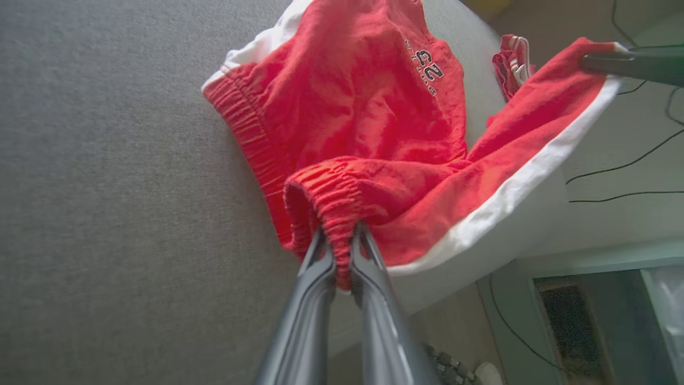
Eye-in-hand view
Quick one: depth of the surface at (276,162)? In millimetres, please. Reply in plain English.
Along the camera's viewing axis, the surface at (276,162) is 145 millimetres out.
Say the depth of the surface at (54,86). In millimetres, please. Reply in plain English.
Looking through the camera, the surface at (54,86) is about 111 millimetres away.
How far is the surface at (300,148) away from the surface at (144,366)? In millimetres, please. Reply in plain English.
The estimated distance from the surface at (144,366) to the surface at (300,148) is 131 millimetres.
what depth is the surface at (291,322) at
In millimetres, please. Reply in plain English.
The camera sees the surface at (291,322) at a depth of 62 millimetres.
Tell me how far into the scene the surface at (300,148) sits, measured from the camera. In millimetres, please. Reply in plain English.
The surface at (300,148) is at a depth of 156 millimetres.
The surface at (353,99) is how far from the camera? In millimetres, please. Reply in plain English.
The surface at (353,99) lies at roughly 192 millimetres from the camera.
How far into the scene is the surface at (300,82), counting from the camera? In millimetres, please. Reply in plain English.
From the look of it, the surface at (300,82) is 154 millimetres from the camera.
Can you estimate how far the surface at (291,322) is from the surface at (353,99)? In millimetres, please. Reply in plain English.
Measured in 3D, the distance from the surface at (353,99) to the surface at (291,322) is 162 millimetres.
